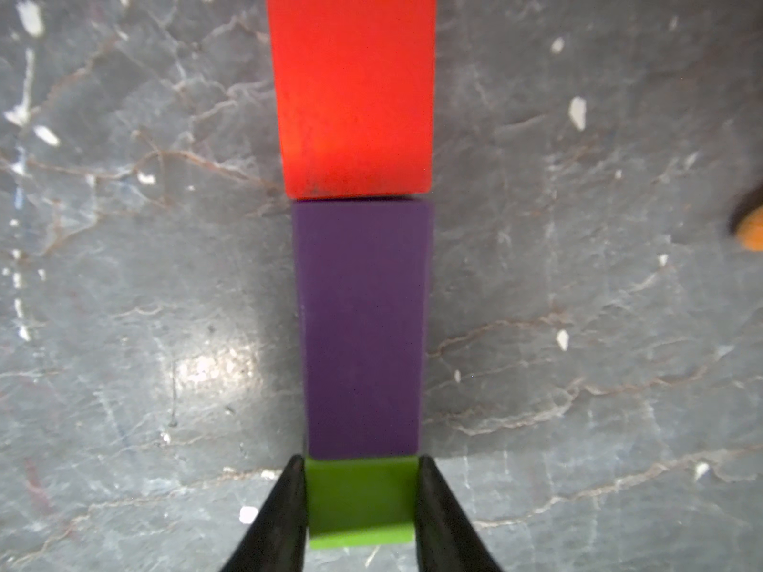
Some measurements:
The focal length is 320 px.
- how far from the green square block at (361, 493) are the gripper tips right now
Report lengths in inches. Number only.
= 0.5
